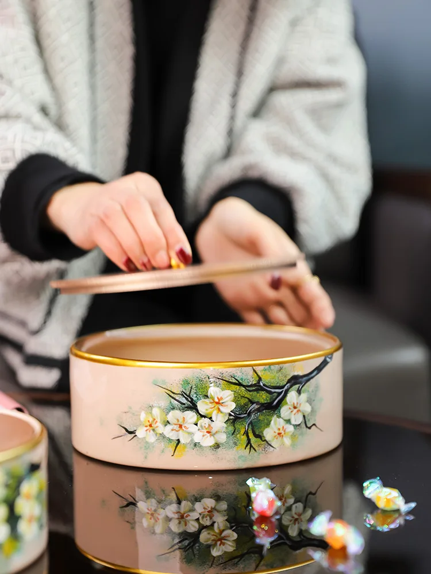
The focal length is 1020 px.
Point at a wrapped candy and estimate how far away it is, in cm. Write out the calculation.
Position in the image: (337, 533)
Edges: (313, 519), (363, 549)
Apparent span = √((363 − 313)² + (549 − 519)²) = 58 px
Real span ≈ 3.8 cm
Depth = focal length × real span / apparent span = 1020 × 3.8 / 58 = 66.8 cm
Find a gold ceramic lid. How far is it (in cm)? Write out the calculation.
Position in the image: (169, 276)
Edges: (54, 288), (302, 257)
Apparent span = √((302 − 54)² + (288 − 257)²) = 250 px
Real span ≈ 19.1 cm
Depth = focal length × real span / apparent span = 1020 × 19.1 / 250 = 77.9 cm
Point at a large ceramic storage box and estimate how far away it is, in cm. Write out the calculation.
Position in the image: (206, 395)
Edges: (73, 398), (342, 391)
Apparent span = √((342 − 73)² + (398 − 391)²) = 269 px
Real span ≈ 20.6 cm
Depth = focal length × real span / apparent span = 1020 × 20.6 / 269 = 78.1 cm
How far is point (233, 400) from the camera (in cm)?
76.4
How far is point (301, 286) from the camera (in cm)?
108.4
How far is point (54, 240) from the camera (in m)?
1.133
